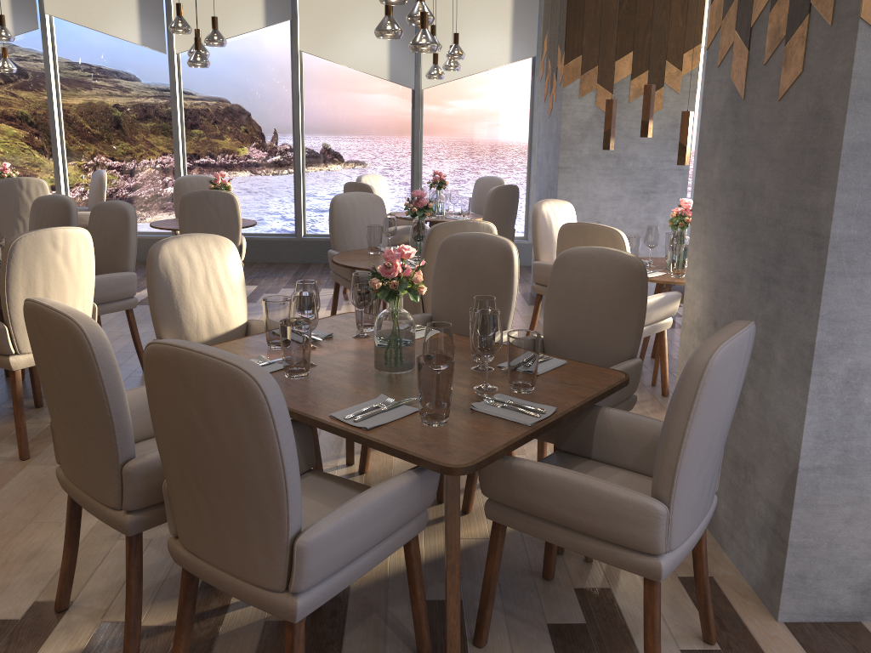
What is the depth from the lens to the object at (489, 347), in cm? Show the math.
Edges: (487, 309), (487, 395)
Actual size across the line of sight ≈ 26.1 cm
Apparent size = 395 - 309 = 86 px
Focal length ≈ 750 px
Depth = focal length · actual size / apparent size = 750 · 26.1 / 86 = 227.6 cm
